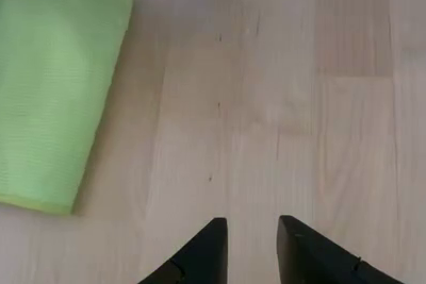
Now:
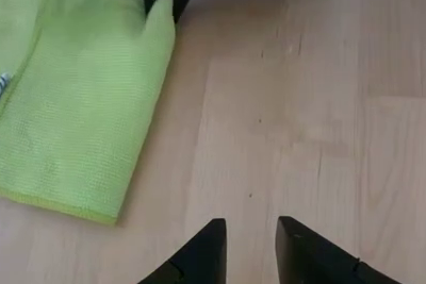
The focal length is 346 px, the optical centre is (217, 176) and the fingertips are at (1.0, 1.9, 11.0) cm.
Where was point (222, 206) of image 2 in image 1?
[182, 192]
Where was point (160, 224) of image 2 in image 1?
[119, 212]
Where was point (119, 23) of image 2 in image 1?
[63, 14]
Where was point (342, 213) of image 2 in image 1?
[300, 192]
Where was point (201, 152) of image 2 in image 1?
[160, 139]
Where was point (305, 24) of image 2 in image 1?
[262, 7]
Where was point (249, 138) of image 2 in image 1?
[208, 123]
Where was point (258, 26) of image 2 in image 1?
[215, 10]
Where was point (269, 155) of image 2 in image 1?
[228, 139]
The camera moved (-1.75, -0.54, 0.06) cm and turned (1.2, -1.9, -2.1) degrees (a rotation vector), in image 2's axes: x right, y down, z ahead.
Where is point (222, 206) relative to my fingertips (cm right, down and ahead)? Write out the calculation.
In image 1: (182, 192)
Lens distortion: small
With the camera's turn undone = (182, 192) rotated by (-1.2, 1.9, 2.1) degrees = (193, 198)
Parallax in x = 193 - 222 = -29 px
Pixels from centre = 193 - 217 = -24 px
Depth = (focal length × move right - pixels from centre × move ahead) / parallax = (346 × (-1.75) - (-24) × 0.06) / (-29) = (-605.5 - (-1.44)) / (-29) = -604.06 / (-29) = 20.8 cm
Right of the camera = (x - centre x) × depth / focal length = (222 - 217) × 20.8 / 346 = 0.3 cm
Down from the camera = (y - centre y) × depth / focal length = (206 - 176) × 20.8 / 346 = 1.8 cm
From the fingertips = (right, down, depth) - fingertips = (0.3, 1.8, 20.8) - (1.0, 1.9, 11.0) = (-0.7, -0.1, 9.8) cm
Between the fingers? no
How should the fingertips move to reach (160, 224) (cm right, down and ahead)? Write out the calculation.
In image 1: (119, 212)
Lens distortion: small
With the camera's turn undone = (119, 212) rotated by (-1.2, 1.9, 2.1) degrees = (130, 216)
Parallax in x = 130 - 160 = -30 px
Pixels from centre = 130 - 217 = -87 px
Depth = (focal length × move right - pixels from centre × move ahead) / parallax = (346 × (-1.75) - (-87) × 0.06) / (-30) = (-605.5 - (-5.22)) / (-30) = -600.28 / (-30) = 20.0 cm
Right of the camera = (x - centre x) × depth / focal length = (160 - 217) × 20.0 / 346 = -3.3 cm
Down from the camera = (y - centre y) × depth / focal length = (224 - 176) × 20.0 / 346 = 2.8 cm
From the fingertips = (right, down, depth) - fingertips = (-3.3, 2.8, 20.0) - (1.0, 1.9, 11.0) = (-4.3, 0.9, 9.0) cm
Between the fingers? no
